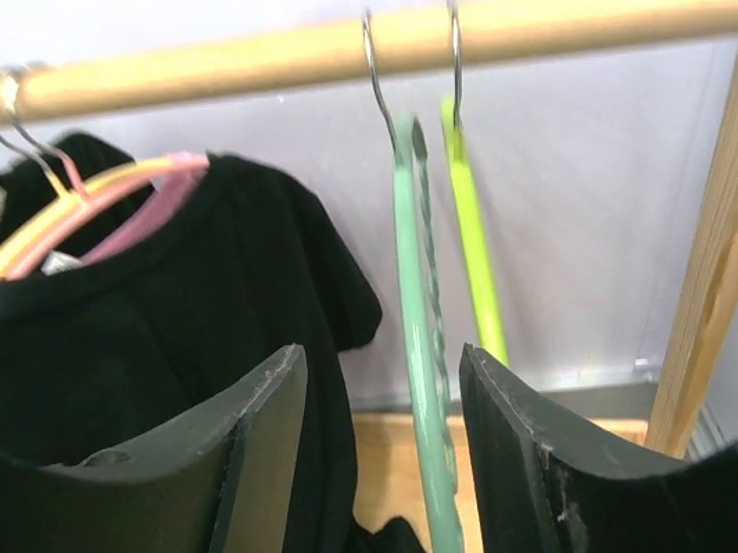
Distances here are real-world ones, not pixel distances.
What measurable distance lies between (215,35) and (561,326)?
0.53 m

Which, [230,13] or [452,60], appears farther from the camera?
[230,13]

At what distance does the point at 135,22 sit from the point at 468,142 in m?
0.33

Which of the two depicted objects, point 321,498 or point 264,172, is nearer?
point 264,172

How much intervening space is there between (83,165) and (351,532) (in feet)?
1.52

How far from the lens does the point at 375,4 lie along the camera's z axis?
1.589ft

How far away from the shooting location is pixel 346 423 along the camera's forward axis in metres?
0.58

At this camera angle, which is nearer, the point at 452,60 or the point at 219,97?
the point at 452,60

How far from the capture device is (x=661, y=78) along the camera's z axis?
0.50m

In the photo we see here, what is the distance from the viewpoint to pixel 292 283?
0.51 metres

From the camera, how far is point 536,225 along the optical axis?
61.7 centimetres

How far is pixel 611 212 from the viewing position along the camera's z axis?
60.0 cm

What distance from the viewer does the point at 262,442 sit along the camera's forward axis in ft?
0.33

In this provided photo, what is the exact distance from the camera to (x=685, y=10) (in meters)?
0.22

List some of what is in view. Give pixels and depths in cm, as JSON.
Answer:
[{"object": "wooden rail", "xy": [328, 53], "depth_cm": 25.9}]

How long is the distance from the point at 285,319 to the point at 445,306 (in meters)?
0.27

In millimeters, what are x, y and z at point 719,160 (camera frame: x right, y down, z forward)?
(185, -62, 281)

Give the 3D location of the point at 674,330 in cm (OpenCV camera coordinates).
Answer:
(21.8, 3.9, 37.7)
